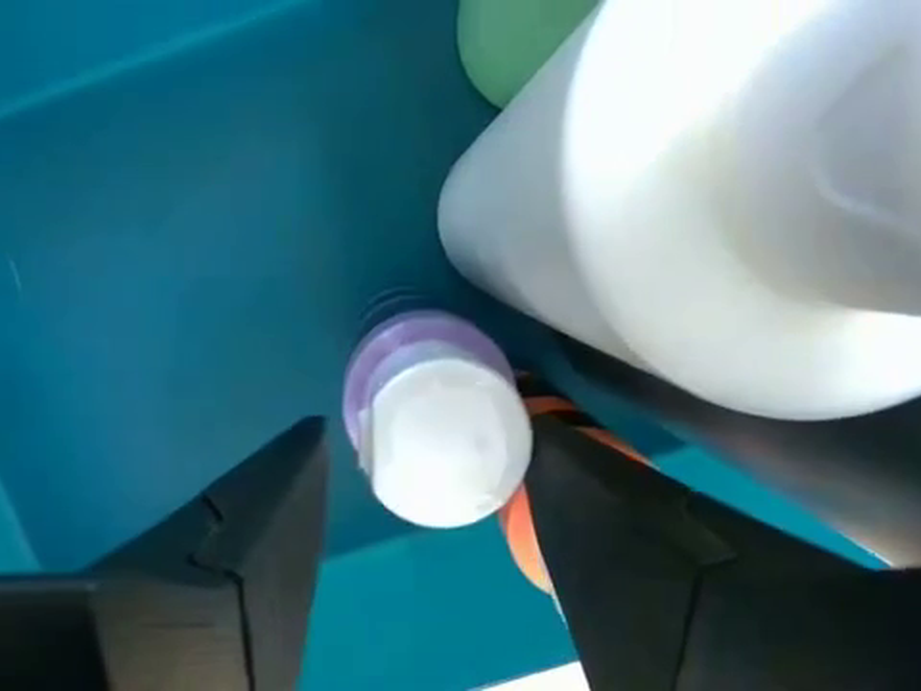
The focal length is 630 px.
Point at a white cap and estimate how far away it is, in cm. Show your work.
Pixel: (449, 430)
Opposite edges: (447, 357), (447, 526)
Size in pixels = 526 − 357 = 169 px
Physical size ≈ 2.6 cm
Distance from the camera = focal length × physical size ÷ size in pixels = 630 × 2.6 ÷ 169 = 9.7 cm
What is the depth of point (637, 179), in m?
0.056
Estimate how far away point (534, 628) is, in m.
0.153
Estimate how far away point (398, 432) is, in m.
0.093
